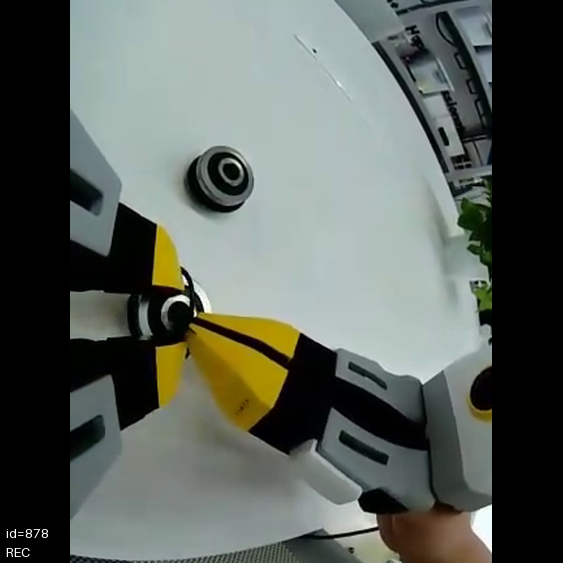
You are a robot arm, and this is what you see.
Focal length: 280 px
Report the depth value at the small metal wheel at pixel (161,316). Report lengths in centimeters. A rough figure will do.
approximately 12 cm
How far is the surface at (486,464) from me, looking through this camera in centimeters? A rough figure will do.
approximately 7 cm
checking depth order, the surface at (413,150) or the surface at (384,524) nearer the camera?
the surface at (384,524)
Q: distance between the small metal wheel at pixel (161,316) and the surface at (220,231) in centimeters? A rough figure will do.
approximately 7 cm
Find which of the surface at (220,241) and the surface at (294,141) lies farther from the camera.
the surface at (294,141)
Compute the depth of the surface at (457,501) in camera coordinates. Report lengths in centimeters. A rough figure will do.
approximately 7 cm
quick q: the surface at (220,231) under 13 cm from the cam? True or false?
false
